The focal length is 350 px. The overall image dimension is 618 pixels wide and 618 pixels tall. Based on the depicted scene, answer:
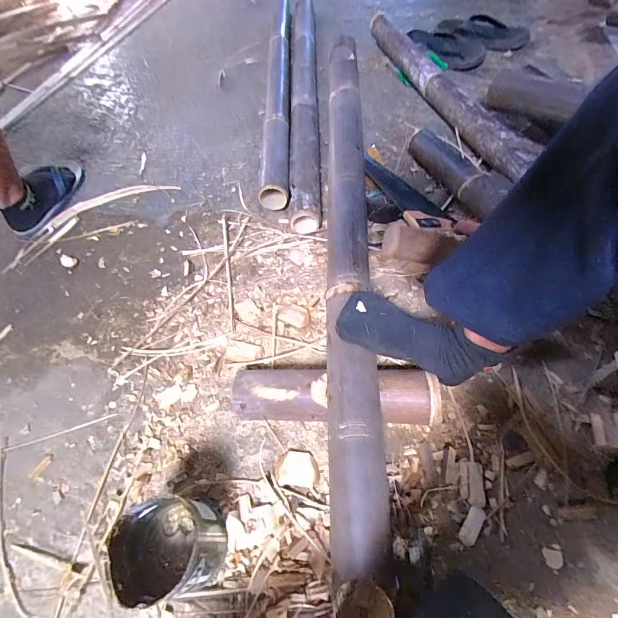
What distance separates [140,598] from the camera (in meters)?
0.355

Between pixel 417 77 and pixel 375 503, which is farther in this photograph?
pixel 417 77

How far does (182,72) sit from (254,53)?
0.241 m

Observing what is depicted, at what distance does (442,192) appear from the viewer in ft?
2.645

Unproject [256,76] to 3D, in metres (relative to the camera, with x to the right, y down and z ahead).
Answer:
(-0.171, -0.761, 1.152)

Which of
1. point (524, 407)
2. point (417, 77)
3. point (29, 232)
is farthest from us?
point (417, 77)

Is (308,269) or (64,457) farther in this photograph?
(308,269)

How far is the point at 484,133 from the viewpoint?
2.592 feet

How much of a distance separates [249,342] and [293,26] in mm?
1238

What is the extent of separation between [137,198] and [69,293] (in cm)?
28.1

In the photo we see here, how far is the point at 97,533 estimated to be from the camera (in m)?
0.485

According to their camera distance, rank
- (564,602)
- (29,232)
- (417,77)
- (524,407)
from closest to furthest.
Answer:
(564,602) < (524,407) < (29,232) < (417,77)

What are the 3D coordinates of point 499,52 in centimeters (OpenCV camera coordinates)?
(57.6, -77.5, 106.3)

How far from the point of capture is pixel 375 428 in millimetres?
452

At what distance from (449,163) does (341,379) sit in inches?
25.62

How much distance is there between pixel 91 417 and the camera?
579 millimetres

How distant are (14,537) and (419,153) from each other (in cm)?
103.9

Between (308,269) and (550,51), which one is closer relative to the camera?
(308,269)

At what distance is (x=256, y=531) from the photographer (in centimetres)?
46.8

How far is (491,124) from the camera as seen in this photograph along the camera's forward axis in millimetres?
801

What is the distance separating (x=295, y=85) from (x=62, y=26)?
0.786 metres

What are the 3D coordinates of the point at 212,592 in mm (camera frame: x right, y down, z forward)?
(-121, 355, 441)

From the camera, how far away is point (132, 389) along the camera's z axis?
0.600m
